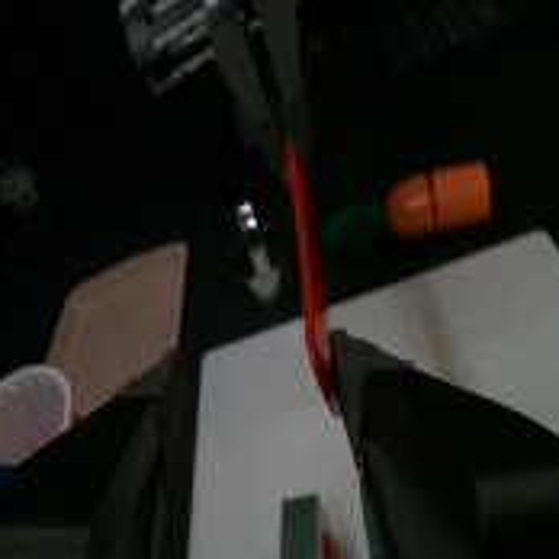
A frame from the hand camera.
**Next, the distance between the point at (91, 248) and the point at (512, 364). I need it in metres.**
It comes to 0.468 m.

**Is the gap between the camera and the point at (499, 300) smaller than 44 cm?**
yes

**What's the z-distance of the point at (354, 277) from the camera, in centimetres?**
I'd estimate 39.7 cm.

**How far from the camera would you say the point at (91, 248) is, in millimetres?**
Depth: 587 mm.

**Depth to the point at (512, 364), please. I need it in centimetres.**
Maybe 30.3 cm.

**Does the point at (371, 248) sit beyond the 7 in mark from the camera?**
yes

